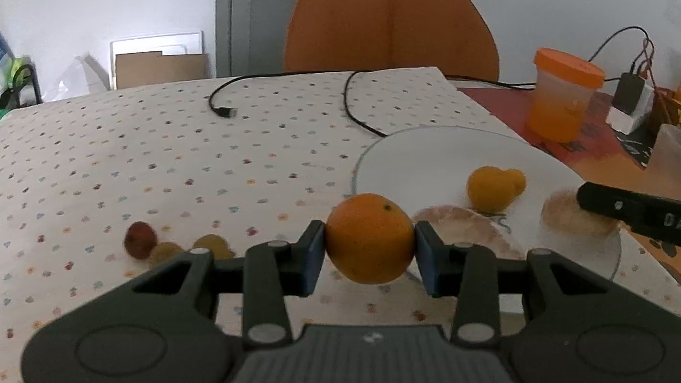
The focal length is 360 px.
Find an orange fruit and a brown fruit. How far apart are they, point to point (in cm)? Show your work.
Orange fruit: at (369, 234), depth ≈ 13.8 cm
Brown fruit: at (140, 240), depth ≈ 18.6 cm
Difference in the image plane ≈ 14.9 cm
Depth difference = 18.6 - 13.8 = 4.8 cm
Total distance = √(difference in the image plane² + depth difference²) = √(14.9² + 4.8²) = 15.7 cm
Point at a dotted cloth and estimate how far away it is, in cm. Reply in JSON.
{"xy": [84, 167], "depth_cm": 25.4}
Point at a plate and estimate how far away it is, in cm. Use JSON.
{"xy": [419, 167], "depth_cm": 29.6}
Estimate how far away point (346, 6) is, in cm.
66.4
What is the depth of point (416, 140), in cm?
30.8
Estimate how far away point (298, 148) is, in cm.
33.4
